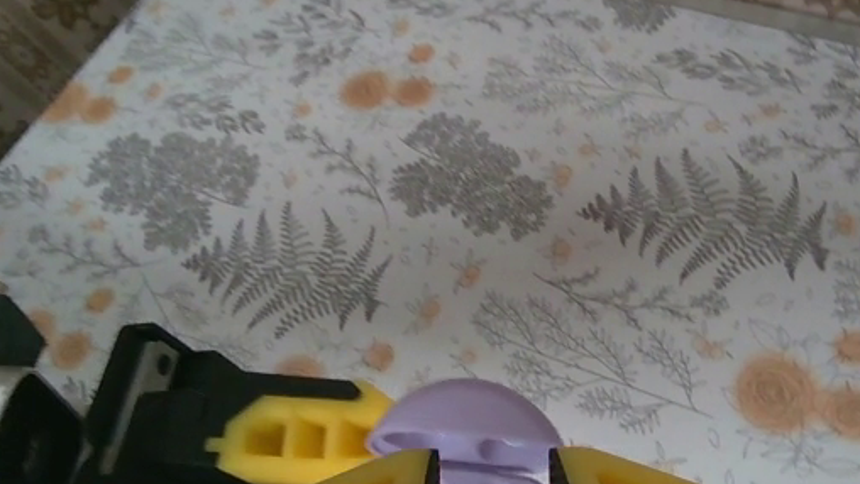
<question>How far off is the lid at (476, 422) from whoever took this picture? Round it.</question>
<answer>0.15 m</answer>
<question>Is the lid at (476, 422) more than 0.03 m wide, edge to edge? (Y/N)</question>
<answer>N</answer>
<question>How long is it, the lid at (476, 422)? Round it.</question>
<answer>0.04 m</answer>
